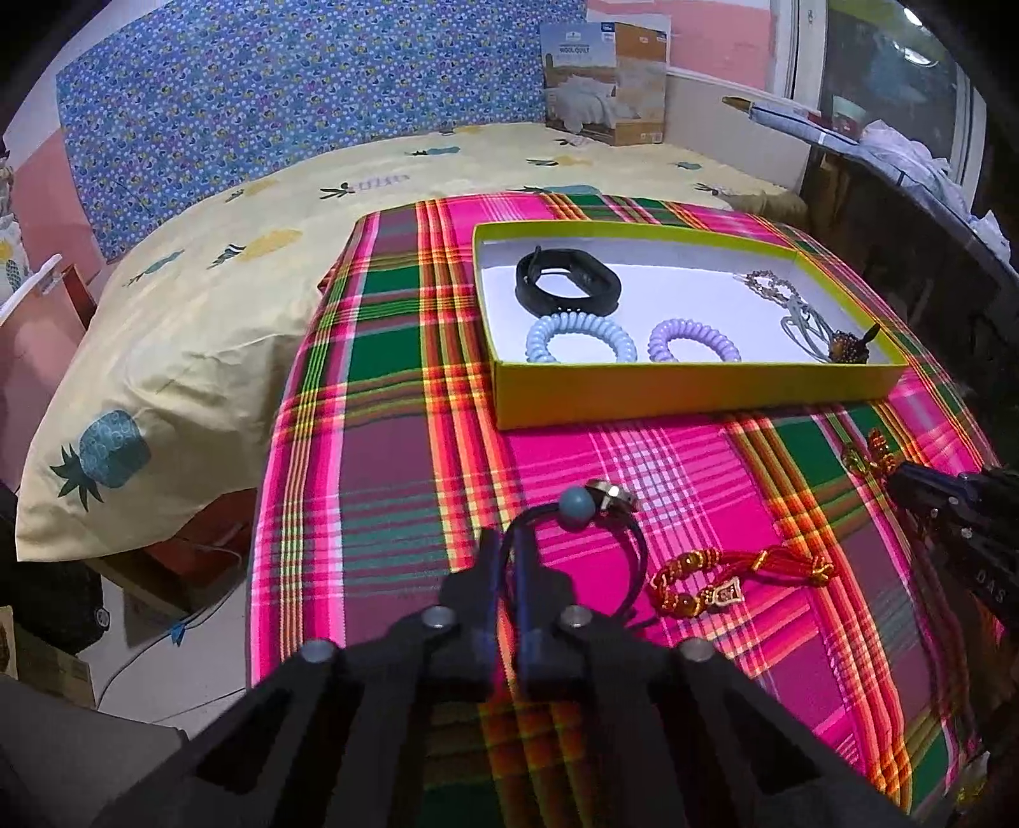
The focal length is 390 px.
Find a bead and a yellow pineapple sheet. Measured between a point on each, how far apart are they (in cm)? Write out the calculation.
Bead: at (574, 501), depth: about 12.8 cm
Yellow pineapple sheet: at (221, 346), depth: about 33.2 cm
Offset in the image plane: about 34.8 cm
Depth offset = 33.2 - 12.8 = 20.4 cm
Total distance = sqrt(offset in the image plane^2 + depth offset^2) = sqrt(34.8^2 + 20.4^2) = 40.3 cm
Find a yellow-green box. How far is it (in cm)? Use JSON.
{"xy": [596, 392], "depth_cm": 14.4}
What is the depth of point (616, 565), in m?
0.12
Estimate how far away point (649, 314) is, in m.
0.21
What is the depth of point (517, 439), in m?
0.15
